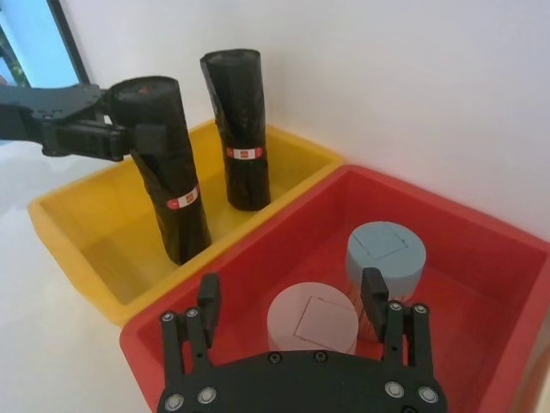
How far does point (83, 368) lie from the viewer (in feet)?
0.819

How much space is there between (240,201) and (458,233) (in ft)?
0.671

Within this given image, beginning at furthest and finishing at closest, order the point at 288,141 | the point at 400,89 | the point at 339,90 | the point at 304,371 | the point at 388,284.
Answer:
the point at 288,141 > the point at 339,90 > the point at 400,89 > the point at 388,284 > the point at 304,371

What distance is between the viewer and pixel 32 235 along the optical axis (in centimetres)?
36.9

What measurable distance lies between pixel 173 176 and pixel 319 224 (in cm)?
13.1

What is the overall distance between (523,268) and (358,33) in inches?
7.76

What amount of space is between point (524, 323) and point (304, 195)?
0.543ft

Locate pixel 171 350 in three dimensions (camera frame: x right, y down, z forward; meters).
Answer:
(-0.041, 0.059, 0.138)

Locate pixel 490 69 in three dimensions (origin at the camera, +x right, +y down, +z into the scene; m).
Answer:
(0.124, -0.078, 0.191)

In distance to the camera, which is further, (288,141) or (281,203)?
(288,141)

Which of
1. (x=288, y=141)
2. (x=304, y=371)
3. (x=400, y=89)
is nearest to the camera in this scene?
(x=304, y=371)

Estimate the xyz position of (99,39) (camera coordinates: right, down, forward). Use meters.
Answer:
(-0.302, -0.292, 0.584)

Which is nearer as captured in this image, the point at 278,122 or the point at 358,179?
the point at 358,179

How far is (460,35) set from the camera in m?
0.193

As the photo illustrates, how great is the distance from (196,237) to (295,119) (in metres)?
0.154

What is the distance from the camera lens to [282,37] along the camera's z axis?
0.299 meters

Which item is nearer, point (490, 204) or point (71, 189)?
point (490, 204)

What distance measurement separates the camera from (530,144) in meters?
0.196

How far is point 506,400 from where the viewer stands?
6.06 inches

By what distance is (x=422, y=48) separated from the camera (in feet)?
0.696

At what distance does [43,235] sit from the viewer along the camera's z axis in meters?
0.262

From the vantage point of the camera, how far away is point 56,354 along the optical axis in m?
0.260

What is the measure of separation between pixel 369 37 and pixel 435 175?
0.366 feet
